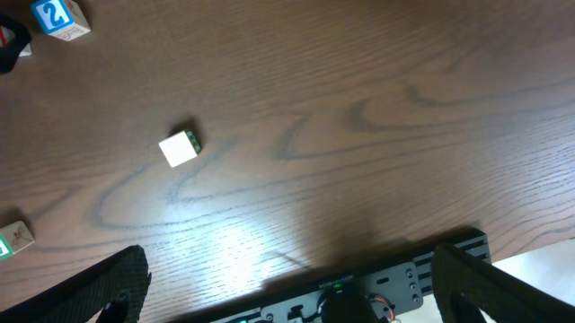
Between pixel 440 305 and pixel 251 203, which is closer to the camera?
pixel 440 305

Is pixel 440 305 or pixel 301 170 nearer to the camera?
pixel 440 305

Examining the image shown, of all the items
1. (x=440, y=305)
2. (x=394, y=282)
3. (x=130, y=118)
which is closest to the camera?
(x=440, y=305)

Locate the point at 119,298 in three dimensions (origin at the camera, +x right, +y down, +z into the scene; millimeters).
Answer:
(-47, 40, 83)

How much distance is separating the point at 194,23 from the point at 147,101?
0.328 feet

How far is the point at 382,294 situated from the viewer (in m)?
0.349

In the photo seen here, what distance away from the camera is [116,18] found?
0.307m

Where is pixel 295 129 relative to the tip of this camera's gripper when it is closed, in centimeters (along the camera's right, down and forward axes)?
(1.2, -7.1, 24.9)

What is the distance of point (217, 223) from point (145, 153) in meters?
0.118

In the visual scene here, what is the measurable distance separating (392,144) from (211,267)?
0.272 meters

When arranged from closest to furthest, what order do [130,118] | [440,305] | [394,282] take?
[440,305] → [130,118] → [394,282]

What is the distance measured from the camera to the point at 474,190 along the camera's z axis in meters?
0.377

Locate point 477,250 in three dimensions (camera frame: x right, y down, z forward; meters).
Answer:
(0.246, 0.116, 0.369)

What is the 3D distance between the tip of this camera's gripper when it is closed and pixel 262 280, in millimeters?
307

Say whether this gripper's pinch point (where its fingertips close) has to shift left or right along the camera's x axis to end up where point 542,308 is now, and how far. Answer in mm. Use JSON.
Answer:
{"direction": "right", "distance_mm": 50}

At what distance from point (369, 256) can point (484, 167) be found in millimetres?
187

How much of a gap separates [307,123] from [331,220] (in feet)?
0.414

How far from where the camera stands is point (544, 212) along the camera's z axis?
392 mm

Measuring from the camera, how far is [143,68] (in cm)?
31.8

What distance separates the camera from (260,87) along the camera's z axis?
1.088ft

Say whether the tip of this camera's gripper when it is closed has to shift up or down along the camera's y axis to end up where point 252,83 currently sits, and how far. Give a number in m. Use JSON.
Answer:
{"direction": "up", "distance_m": 0.121}

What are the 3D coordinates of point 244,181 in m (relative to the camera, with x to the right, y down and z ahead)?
(-0.048, 0.026, 0.350)

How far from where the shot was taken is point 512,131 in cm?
36.7

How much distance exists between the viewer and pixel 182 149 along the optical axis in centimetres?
30.8

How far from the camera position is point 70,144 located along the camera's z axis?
326 mm

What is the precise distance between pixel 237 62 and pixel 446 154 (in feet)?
0.912

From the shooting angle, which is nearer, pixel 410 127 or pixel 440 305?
pixel 440 305
